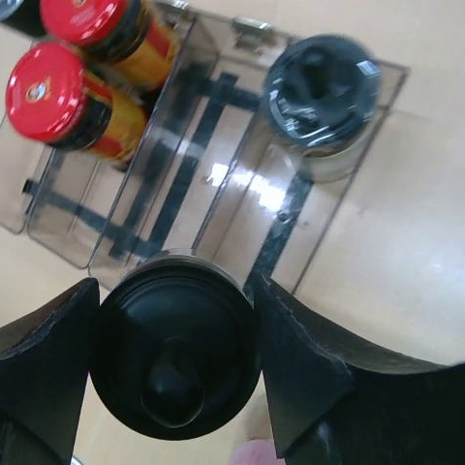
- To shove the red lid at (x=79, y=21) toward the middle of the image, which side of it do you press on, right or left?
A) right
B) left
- B) left
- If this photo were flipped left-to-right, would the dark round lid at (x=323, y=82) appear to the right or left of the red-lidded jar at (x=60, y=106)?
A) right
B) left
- B) left
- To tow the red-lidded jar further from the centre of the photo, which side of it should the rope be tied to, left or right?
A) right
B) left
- B) left
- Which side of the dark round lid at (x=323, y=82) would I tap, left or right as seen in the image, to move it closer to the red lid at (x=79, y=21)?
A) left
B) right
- B) right
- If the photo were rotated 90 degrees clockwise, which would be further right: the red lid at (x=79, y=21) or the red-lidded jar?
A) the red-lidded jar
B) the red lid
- B) the red lid
